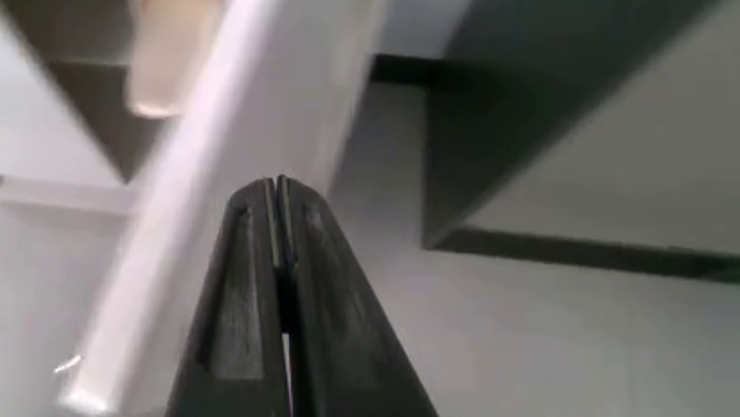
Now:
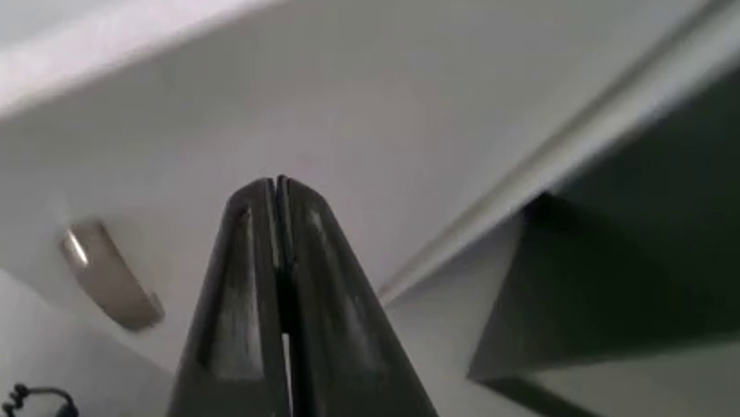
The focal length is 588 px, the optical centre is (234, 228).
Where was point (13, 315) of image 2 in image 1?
[6, 350]
